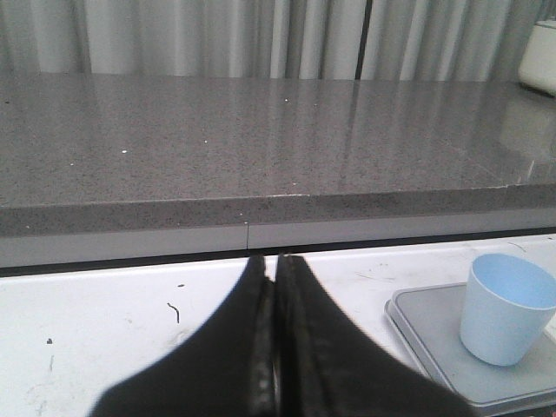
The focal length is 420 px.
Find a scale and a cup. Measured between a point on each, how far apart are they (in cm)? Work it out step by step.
Scale: at (426, 314), depth ≈ 45.3 cm
Cup: at (502, 330), depth ≈ 37.3 cm
Gap across the image ≈ 4.0 cm
Depth gap = 45.3 − 37.3 = 8.0 cm
Straight-line distance = √(gap across the image² + depth gap²) = √(4.0² + 8.0²) = 8.9 cm
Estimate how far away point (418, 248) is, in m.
0.632
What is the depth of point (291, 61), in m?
1.154
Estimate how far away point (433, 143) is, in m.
0.751
